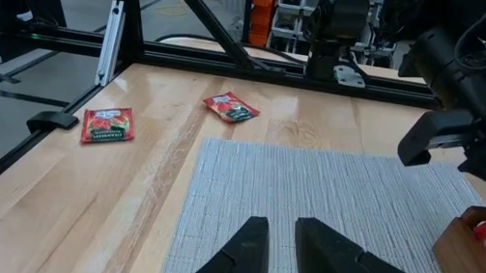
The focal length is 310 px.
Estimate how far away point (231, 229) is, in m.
0.32
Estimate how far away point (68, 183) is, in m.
0.34
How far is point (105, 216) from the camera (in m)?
0.31
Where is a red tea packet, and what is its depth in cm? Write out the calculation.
Position in the image: (108, 123)
Edge pixels: (83, 126), (132, 124)
Size in the image = sqrt((132 - 83)^2 + (126 - 124)^2) = 49 px
Real size: about 6.2 cm
Depth = focal length * real size / size in the image = 310 * 6.2 / 49 = 39.2 cm
